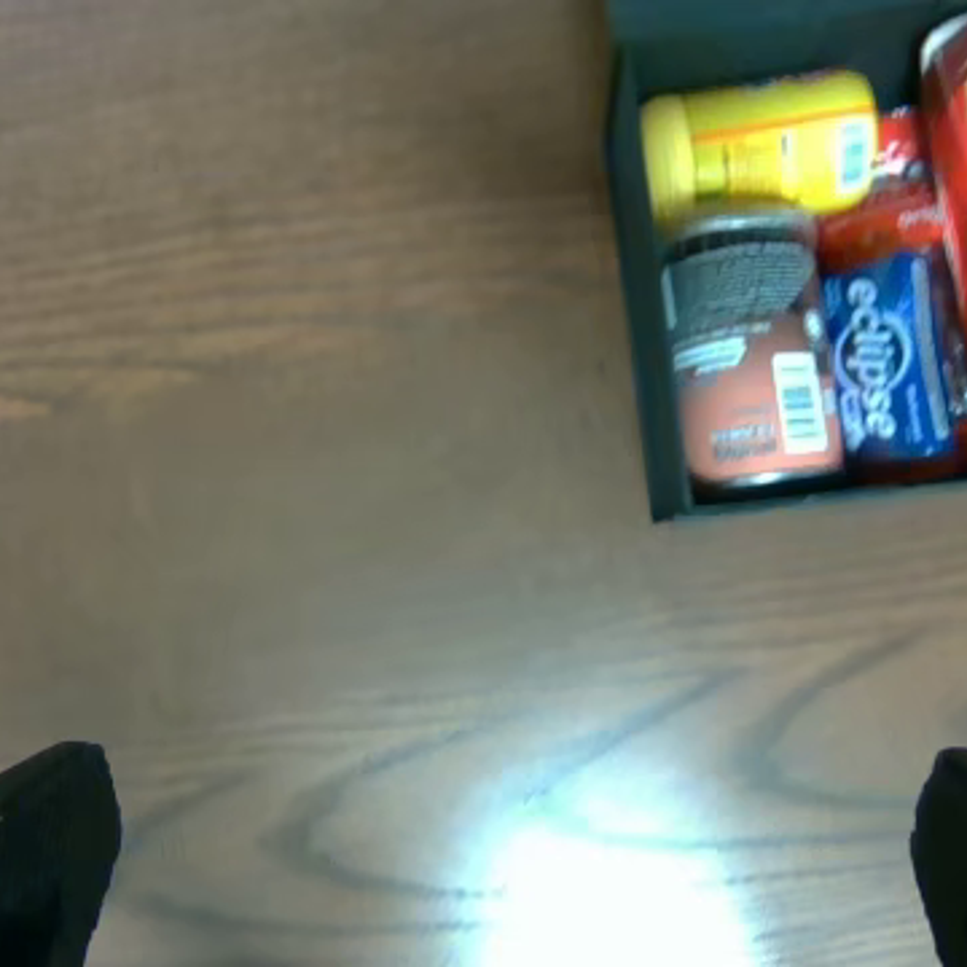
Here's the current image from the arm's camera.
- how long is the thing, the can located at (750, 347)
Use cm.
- 10.5 centimetres
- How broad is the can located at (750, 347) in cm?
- 5.6 centimetres
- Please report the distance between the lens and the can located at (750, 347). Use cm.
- 32.4 centimetres
